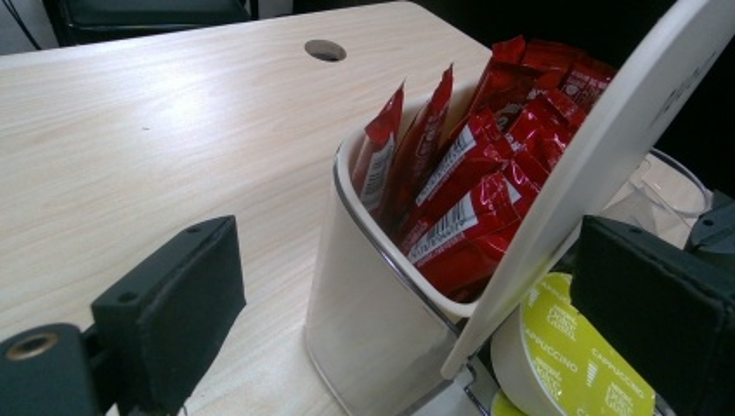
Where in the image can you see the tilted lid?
(598, 163)

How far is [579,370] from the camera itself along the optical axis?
0.119 metres

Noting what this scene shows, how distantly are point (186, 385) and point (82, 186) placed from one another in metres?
0.242

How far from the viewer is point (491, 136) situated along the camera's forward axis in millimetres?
122

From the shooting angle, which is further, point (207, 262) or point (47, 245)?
point (47, 245)

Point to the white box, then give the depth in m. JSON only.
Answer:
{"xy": [373, 338], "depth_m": 0.134}

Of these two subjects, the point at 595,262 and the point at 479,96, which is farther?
the point at 479,96

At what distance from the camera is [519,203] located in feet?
0.397

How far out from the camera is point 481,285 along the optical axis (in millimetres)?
114

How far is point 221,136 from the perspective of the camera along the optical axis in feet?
1.016

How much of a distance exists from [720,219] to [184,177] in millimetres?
300

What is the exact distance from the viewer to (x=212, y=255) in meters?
0.079

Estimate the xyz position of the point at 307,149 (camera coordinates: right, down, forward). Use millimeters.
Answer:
(-52, -50, 324)

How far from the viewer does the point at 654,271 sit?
64 mm

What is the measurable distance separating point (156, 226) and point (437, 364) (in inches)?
8.29

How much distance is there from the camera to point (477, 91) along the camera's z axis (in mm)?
166

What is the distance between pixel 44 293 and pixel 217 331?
186 mm

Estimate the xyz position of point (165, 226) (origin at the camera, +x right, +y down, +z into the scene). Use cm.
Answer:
(-13.2, 1.2, 24.5)

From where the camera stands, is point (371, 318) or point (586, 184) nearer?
point (586, 184)
